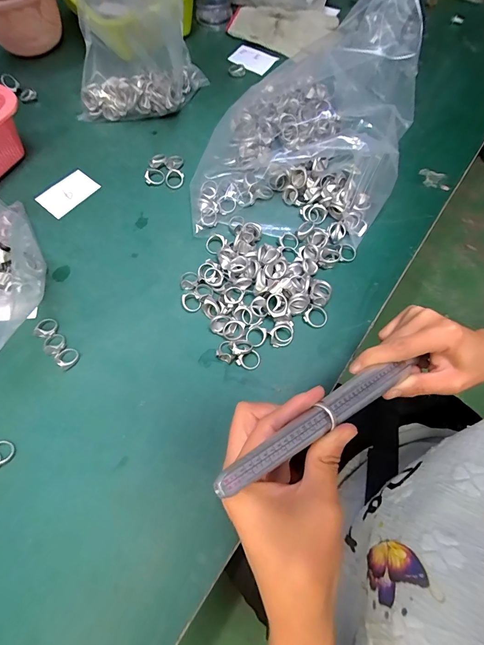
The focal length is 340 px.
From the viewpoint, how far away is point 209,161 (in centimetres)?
48.8

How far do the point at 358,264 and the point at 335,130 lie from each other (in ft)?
0.697

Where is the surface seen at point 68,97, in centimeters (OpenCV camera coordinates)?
(-29.2, -37.7, 57.2)

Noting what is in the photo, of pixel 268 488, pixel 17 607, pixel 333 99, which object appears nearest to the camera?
pixel 268 488

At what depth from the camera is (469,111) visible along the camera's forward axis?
0.534 m

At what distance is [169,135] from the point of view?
0.520 m

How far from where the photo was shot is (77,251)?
43.6cm

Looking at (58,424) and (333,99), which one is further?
(333,99)

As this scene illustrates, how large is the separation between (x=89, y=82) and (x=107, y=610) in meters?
0.655

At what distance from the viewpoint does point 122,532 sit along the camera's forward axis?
1.017 ft

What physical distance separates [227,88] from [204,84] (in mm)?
41

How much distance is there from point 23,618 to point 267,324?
1.123 feet

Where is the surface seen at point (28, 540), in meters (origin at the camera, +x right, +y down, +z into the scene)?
(-0.193, 0.198, 0.306)

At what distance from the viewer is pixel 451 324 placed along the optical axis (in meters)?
0.247

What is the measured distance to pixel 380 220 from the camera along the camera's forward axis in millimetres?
443

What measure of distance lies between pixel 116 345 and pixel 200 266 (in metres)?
0.133

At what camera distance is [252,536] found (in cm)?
17.3

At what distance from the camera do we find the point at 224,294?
1.263ft

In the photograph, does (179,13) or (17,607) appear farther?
(179,13)

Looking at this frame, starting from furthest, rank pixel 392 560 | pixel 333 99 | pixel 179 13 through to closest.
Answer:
pixel 333 99 → pixel 179 13 → pixel 392 560

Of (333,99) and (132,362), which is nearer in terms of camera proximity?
(132,362)

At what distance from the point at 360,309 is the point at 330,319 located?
0.040 meters

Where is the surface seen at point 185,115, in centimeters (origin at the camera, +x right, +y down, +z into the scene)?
(-9.0, -33.3, 54.7)
